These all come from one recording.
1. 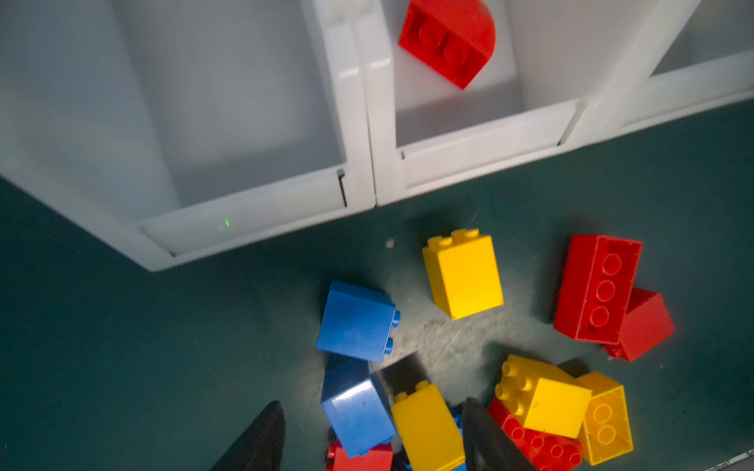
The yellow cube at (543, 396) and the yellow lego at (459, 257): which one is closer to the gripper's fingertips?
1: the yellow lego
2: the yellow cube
1
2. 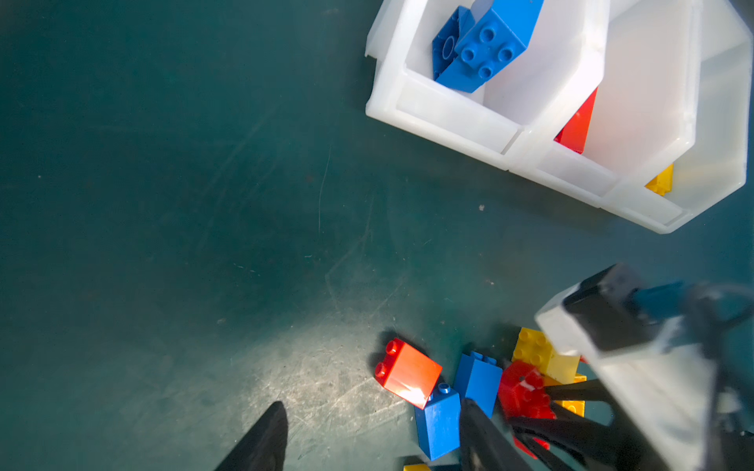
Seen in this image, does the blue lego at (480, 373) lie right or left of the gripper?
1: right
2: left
1
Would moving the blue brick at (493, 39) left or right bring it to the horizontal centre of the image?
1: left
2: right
1
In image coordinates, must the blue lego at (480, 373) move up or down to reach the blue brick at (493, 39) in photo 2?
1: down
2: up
2
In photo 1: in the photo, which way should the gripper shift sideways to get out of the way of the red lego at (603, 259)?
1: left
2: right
1
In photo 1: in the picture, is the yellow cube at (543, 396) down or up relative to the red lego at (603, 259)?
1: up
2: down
2
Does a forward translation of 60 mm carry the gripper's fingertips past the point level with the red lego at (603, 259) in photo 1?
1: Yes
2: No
2
